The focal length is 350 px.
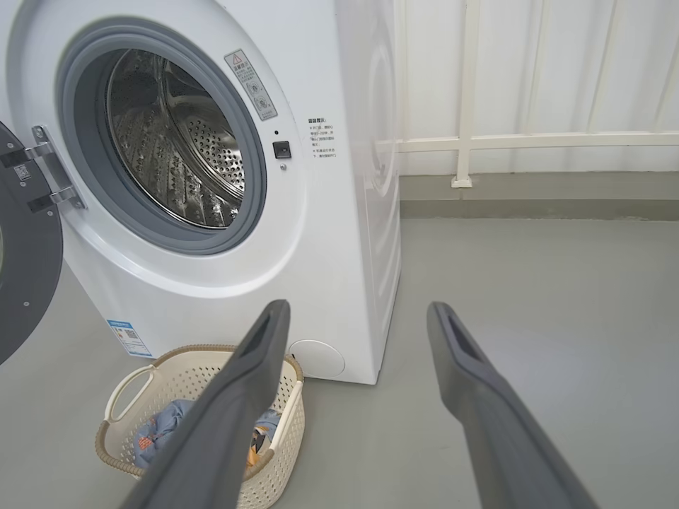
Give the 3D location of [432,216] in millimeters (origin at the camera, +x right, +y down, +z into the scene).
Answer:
(315, -130, 1199)

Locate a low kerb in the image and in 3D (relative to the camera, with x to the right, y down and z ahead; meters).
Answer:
(602, 197), at (0.781, -0.170, 1.021)

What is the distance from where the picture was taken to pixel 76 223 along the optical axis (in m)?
0.60

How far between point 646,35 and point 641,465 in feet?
3.41

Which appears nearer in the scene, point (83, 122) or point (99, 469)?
point (83, 122)

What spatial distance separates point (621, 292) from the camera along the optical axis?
0.77 m

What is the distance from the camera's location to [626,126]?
100.3cm

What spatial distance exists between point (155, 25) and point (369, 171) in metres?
0.31

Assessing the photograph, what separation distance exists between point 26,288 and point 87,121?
0.27 metres

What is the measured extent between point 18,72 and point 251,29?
1.163ft

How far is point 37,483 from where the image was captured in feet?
1.89

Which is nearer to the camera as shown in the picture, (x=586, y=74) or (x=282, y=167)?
(x=282, y=167)

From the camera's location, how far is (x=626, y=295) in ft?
2.48

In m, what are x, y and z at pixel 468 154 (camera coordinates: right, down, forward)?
(0.424, -0.331, 1.154)

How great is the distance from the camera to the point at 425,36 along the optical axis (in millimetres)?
1034

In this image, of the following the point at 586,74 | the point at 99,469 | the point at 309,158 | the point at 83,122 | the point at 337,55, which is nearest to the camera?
the point at 337,55

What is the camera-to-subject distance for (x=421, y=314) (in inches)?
31.58

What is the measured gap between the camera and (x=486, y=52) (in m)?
1.02
